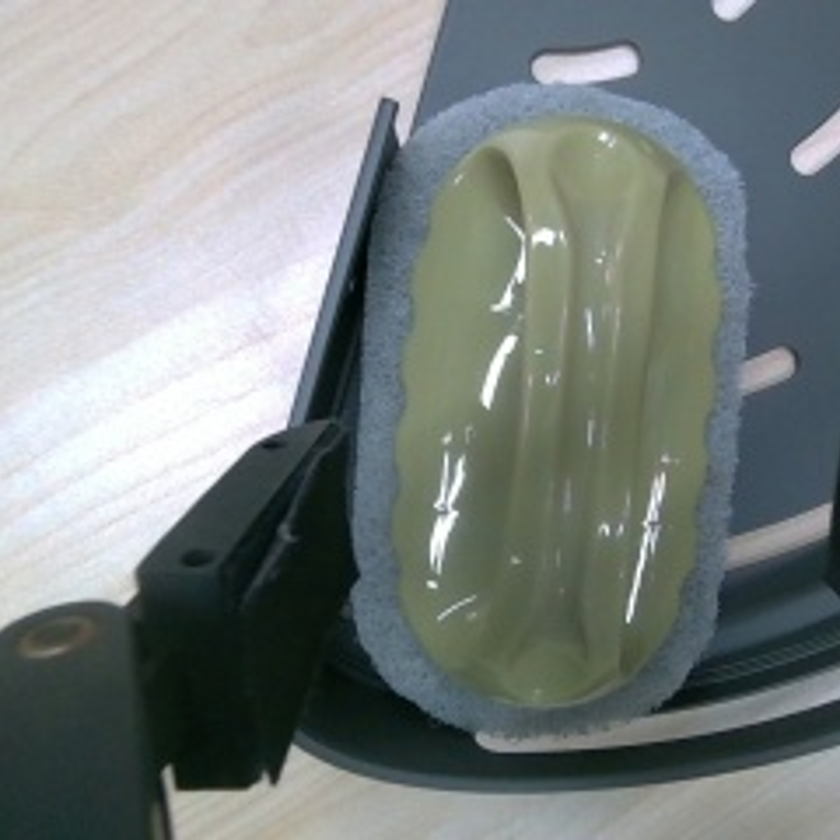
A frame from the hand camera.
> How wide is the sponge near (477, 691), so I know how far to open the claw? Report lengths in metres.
About 0.078 m, judging by the image.
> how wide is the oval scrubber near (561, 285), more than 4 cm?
yes
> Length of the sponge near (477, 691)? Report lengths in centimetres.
Roughly 13.7 cm at its longest.
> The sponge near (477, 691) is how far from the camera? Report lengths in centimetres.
Roughly 15.0 cm from the viewpoint.
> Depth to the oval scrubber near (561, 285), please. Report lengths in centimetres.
13.9 cm from the camera.
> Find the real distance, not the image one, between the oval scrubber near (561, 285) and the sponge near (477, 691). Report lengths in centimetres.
It comes to 8.0 cm.
